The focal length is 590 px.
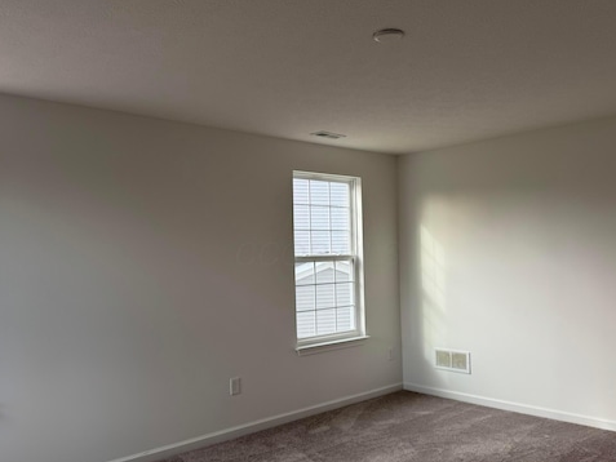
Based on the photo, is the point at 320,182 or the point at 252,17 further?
the point at 320,182

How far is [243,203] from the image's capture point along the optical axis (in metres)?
4.47

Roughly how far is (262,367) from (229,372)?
1.02 ft

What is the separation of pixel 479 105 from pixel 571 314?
1.83 meters

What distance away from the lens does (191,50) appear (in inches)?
107

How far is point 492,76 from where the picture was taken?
316 cm

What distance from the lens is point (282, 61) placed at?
9.45 feet

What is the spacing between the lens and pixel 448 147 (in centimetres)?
525

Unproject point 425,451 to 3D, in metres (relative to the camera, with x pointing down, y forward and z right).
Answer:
(1.47, 3.86, 0.79)

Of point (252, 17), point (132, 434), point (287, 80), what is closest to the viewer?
point (252, 17)

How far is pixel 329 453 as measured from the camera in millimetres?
3868

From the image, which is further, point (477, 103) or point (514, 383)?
point (514, 383)

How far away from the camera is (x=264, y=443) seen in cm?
412

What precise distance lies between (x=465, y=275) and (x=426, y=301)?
1.61 ft

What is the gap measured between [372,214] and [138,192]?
233 centimetres

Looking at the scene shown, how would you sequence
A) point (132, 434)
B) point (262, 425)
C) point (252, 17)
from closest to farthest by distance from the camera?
point (252, 17) → point (132, 434) → point (262, 425)

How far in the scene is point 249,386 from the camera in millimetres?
4411

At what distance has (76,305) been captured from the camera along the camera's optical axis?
357cm

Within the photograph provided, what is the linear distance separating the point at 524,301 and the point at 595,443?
1.22m

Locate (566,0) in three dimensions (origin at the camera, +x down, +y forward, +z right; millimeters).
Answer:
(-863, 2223, 969)

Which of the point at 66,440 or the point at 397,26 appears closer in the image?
the point at 397,26

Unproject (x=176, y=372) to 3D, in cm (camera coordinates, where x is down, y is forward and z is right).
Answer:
(97, 400, -90)

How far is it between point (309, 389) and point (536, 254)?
2135 millimetres
